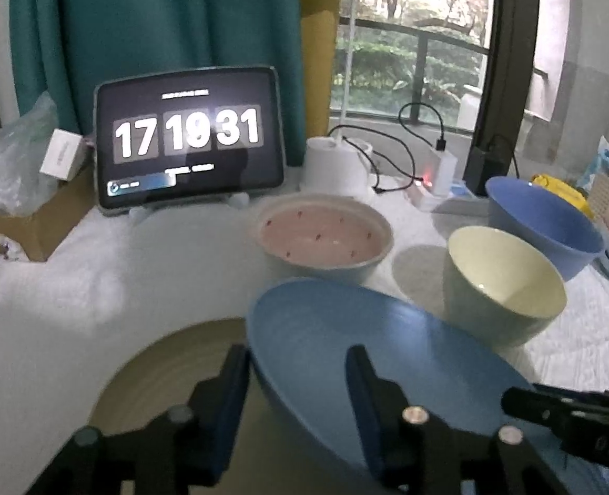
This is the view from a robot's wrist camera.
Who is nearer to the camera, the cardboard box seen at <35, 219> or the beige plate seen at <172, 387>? the beige plate
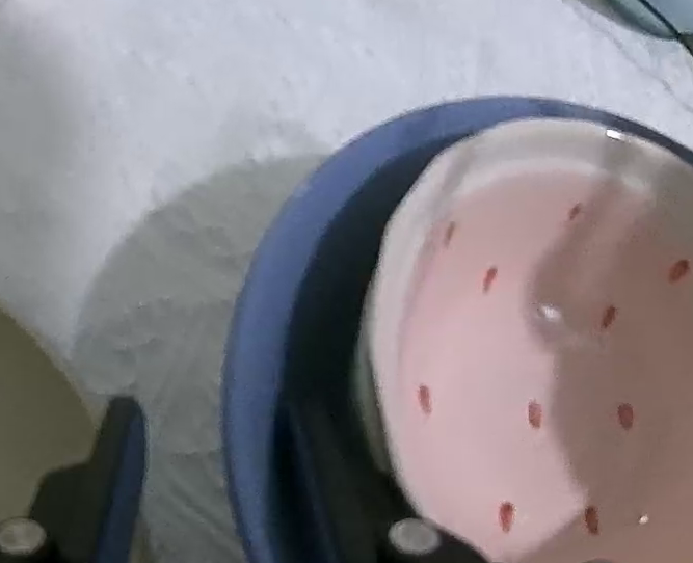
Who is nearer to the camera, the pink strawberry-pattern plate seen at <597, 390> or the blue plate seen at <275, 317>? the blue plate
